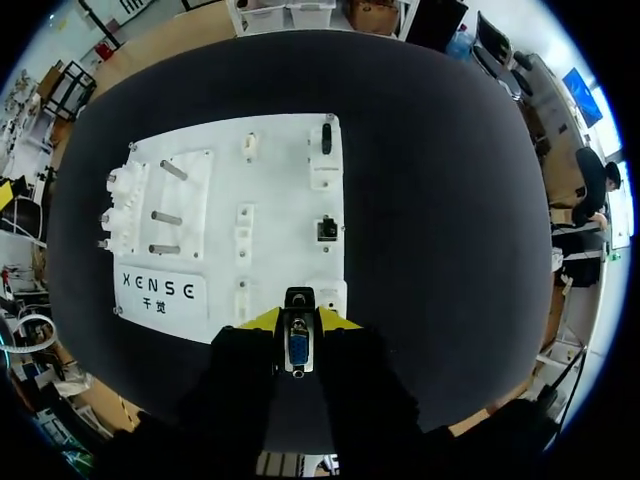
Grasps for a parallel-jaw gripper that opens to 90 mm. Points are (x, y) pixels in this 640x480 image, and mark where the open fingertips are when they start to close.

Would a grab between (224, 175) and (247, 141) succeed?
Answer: No

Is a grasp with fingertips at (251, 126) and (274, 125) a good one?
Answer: No

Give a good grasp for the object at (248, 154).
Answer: [[236, 147], [267, 144]]

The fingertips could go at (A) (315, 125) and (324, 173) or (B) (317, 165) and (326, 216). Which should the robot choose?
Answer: A

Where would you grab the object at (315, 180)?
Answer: [[306, 147], [344, 151]]

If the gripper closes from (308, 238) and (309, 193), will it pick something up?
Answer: No

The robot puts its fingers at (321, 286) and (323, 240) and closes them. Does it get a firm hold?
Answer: No

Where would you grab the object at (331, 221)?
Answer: [[305, 232], [347, 232]]

